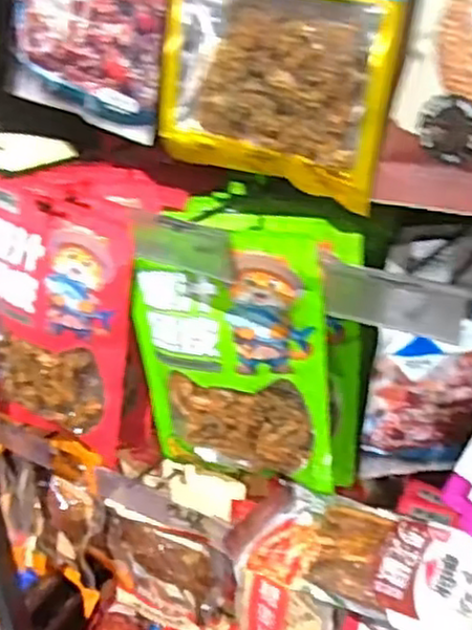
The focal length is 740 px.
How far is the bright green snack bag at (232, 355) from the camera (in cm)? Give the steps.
Edges: (232, 230), (232, 474)
Real size ≈ 22.6 cm
Size in pixels = 474 − 230 = 244 px
Depth = focal length × real size ÷ size in pixels = 740 × 22.6 ÷ 244 = 68.5 cm
